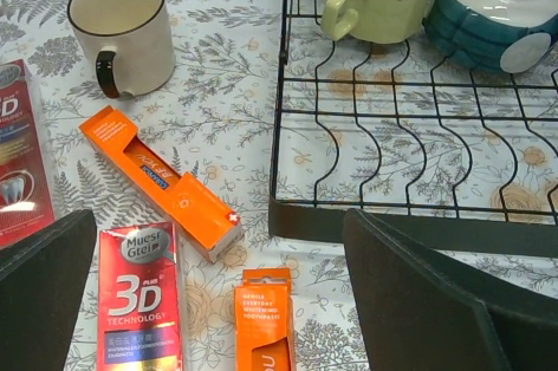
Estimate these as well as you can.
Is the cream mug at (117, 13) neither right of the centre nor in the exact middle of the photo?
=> yes
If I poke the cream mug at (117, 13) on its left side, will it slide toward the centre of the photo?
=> yes
